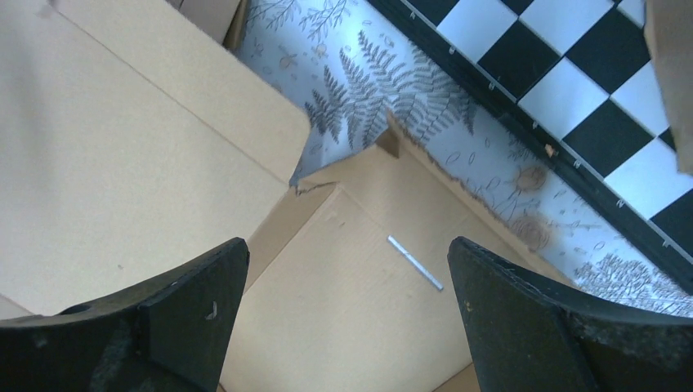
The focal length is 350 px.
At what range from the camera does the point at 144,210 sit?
25.2 cm

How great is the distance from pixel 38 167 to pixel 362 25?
9.95 inches

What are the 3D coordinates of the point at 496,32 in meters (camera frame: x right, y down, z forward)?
(0.093, -0.106, 0.222)

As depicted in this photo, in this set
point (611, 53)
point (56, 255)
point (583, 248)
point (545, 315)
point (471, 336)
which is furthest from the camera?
point (56, 255)

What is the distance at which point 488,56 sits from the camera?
225 mm

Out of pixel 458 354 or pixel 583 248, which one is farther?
pixel 458 354

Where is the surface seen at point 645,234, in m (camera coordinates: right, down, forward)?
(0.182, 0.021, 0.216)

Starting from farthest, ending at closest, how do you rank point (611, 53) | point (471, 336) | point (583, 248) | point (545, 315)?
point (583, 248) > point (611, 53) > point (471, 336) > point (545, 315)

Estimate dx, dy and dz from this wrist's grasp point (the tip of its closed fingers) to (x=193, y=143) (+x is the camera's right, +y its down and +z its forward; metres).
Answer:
(-0.104, -0.056, 0.085)

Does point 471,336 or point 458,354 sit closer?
point 471,336

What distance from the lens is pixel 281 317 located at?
336 millimetres

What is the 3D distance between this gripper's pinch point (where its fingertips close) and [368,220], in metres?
0.143

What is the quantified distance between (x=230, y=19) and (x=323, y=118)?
0.330 ft

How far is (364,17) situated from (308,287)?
0.753 ft

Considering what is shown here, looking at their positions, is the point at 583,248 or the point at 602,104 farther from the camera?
the point at 583,248

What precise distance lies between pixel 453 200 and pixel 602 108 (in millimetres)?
109

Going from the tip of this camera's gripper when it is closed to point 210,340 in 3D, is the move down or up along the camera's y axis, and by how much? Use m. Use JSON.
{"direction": "down", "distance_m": 0.025}

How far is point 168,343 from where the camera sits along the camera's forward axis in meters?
0.085

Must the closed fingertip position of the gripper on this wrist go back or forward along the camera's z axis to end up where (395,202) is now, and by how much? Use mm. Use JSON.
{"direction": "forward", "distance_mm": 133}

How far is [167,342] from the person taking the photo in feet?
0.275

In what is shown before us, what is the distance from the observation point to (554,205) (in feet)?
0.810

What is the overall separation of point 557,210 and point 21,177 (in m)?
0.378

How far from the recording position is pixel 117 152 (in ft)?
0.781

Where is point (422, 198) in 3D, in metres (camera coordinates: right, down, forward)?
(0.056, -0.001, 0.275)

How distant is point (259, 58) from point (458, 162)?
185mm

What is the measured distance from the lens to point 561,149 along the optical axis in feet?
0.727

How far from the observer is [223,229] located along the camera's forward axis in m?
0.255
